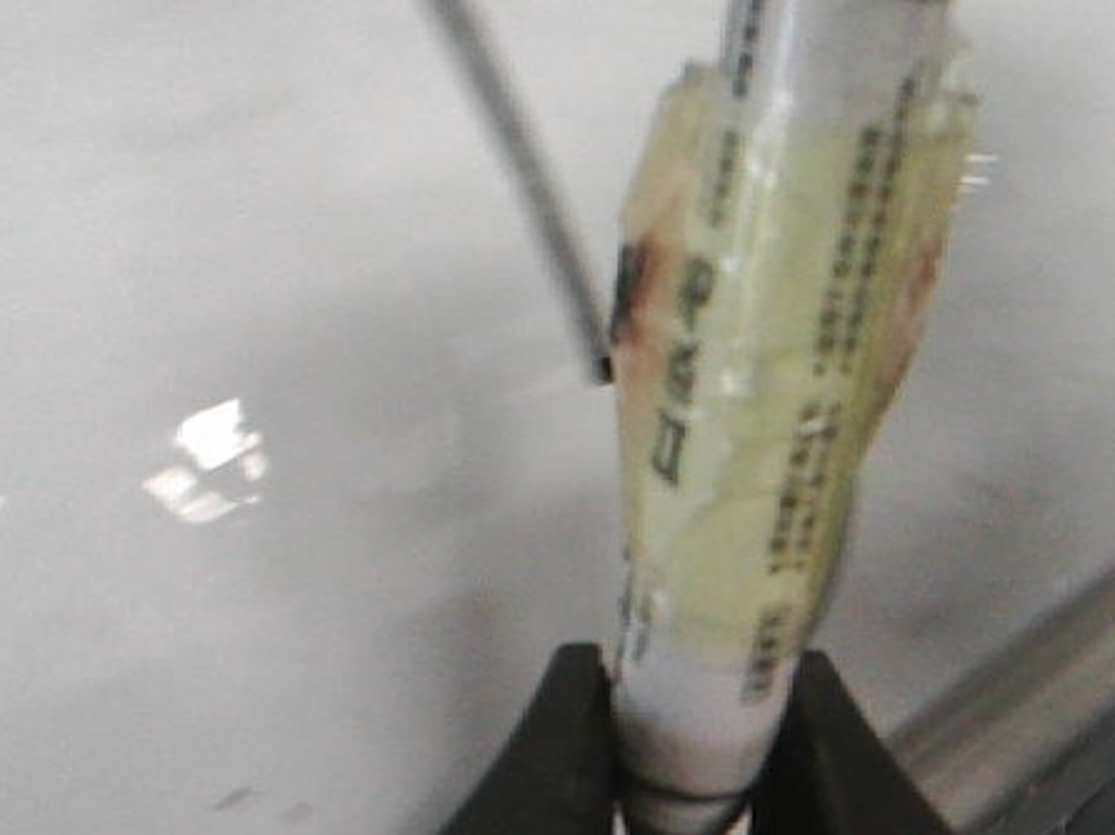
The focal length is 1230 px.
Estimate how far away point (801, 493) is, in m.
0.09
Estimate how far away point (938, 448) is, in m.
0.19
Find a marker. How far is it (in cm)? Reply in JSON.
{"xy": [756, 466], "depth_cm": 9.0}
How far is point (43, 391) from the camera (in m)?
0.12
